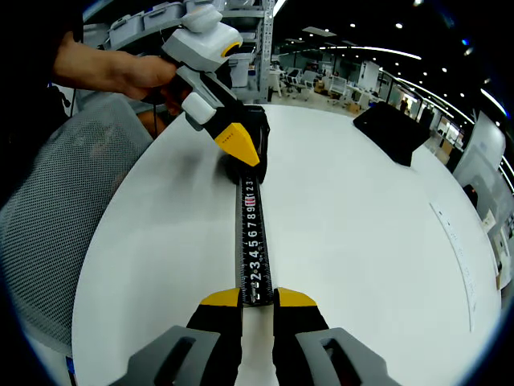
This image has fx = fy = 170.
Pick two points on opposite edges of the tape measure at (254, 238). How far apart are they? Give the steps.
True size ≈ 2.4 cm
Edge pixels: (236, 241), (265, 237)
Size in pixels = √((265 − 236)² + (241 − 237)²) = 29 px
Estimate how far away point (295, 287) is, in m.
0.132
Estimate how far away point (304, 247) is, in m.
0.160
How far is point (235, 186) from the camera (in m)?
0.211
